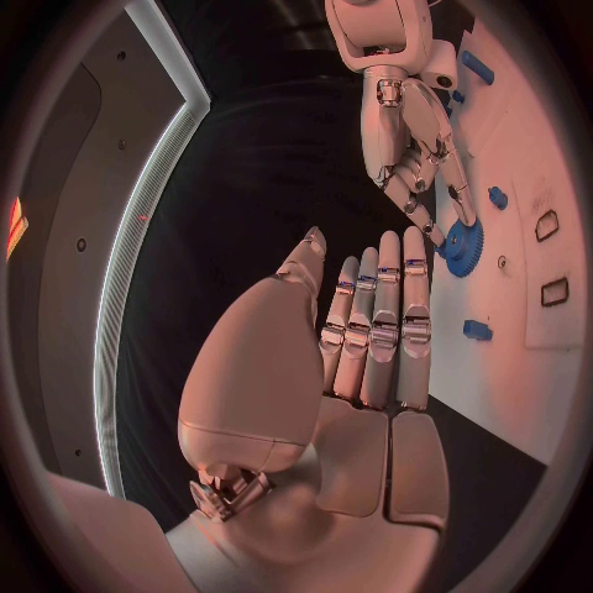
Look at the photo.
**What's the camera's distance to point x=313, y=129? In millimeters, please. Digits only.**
705

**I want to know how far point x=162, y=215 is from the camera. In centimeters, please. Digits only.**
91.2

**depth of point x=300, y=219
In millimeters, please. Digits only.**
648

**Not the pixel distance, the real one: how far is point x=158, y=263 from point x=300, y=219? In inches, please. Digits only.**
35.6

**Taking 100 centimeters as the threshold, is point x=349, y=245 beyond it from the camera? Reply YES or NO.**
NO.

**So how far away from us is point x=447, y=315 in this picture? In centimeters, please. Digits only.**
17.0

